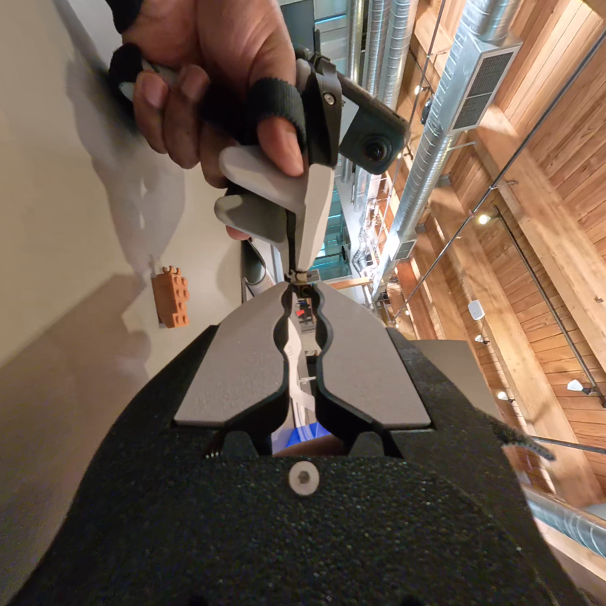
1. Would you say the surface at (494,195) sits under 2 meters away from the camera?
no
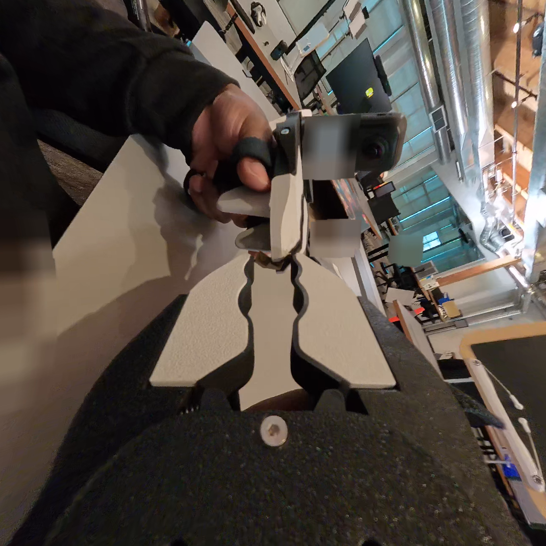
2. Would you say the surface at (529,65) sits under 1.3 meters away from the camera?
no
